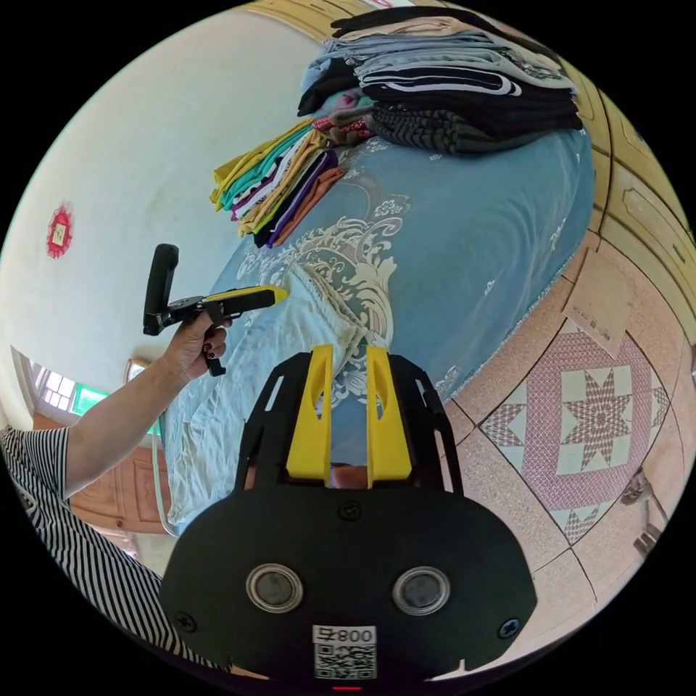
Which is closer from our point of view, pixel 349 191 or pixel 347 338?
pixel 347 338

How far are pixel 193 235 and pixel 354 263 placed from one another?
3.352ft

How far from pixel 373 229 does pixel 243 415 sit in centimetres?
49.8

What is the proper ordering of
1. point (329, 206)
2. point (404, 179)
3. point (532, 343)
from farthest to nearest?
point (532, 343), point (329, 206), point (404, 179)

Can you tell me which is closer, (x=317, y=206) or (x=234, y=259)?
(x=317, y=206)

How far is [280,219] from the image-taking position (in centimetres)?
55.7

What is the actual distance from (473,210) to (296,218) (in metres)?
0.538

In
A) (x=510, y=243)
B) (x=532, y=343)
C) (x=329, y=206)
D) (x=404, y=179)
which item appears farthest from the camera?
(x=532, y=343)

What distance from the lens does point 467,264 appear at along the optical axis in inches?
10.96

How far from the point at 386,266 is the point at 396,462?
345mm

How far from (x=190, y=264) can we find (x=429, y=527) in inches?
54.38

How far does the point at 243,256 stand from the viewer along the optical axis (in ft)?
2.746

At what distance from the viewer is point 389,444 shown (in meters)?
0.068

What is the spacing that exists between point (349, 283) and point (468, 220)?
25.4 cm

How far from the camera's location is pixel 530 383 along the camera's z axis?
0.685 metres

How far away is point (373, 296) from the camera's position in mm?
344

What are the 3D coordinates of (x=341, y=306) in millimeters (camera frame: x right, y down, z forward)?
(-17, -89, 367)

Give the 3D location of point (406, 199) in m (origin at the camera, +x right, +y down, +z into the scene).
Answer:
(0.120, -0.331, 0.351)

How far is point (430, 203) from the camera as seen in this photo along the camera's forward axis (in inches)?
12.47

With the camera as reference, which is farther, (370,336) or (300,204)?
(300,204)

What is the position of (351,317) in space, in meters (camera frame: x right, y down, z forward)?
(0.001, -0.064, 0.348)

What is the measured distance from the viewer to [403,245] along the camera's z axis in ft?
1.087

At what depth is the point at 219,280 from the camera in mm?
1009
